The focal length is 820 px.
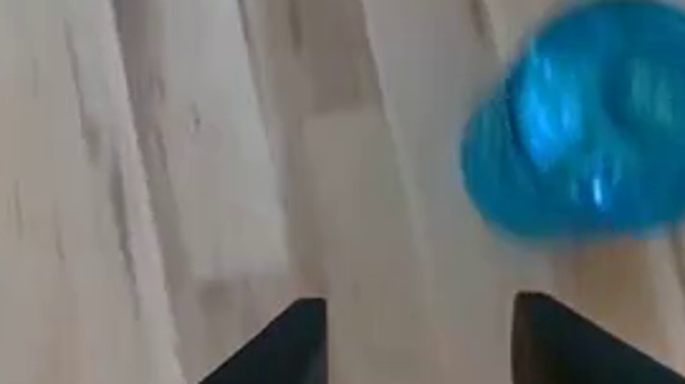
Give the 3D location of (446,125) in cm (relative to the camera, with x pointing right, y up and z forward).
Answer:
(3.7, 2.4, 29.2)

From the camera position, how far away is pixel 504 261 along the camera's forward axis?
28.7 cm

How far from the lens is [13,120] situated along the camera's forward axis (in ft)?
0.950

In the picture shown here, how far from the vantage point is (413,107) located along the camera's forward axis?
29.2 centimetres

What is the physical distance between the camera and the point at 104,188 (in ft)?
0.944

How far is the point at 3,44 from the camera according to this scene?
11.51 inches

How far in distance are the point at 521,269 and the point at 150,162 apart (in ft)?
0.444

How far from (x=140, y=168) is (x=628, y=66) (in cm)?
16.5

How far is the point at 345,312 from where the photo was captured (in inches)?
11.20

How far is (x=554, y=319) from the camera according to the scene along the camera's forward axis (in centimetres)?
9.6

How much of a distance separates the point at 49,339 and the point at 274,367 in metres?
0.224

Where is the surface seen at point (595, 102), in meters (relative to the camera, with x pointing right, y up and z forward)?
(0.066, 0.023, 0.213)

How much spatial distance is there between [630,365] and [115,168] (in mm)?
234

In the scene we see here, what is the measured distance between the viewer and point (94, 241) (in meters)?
0.286

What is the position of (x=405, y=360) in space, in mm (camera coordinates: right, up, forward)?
(22, -58, 283)

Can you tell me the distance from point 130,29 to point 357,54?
0.268 feet

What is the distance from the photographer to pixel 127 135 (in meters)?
0.290

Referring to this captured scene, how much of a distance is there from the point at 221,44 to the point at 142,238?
2.92 inches
